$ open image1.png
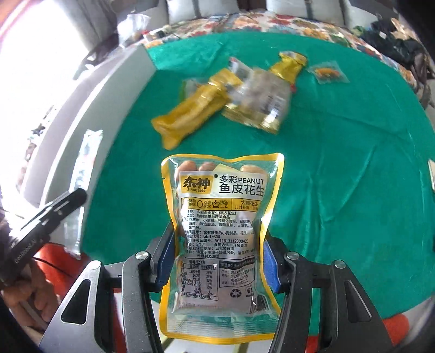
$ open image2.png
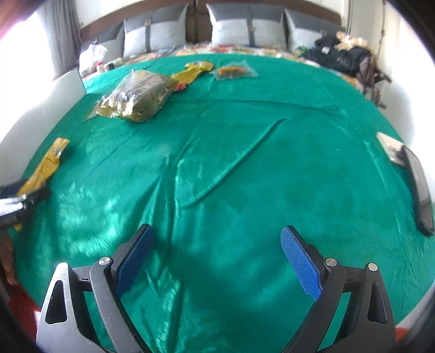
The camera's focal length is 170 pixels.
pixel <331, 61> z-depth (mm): 675
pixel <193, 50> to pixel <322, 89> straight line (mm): 874
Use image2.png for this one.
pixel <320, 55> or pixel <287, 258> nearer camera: pixel <287, 258>
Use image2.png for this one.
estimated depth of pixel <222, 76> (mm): 275
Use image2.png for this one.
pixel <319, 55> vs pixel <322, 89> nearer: pixel <322, 89>
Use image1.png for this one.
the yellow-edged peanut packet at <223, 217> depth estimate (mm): 97
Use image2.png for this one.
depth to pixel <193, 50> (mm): 795
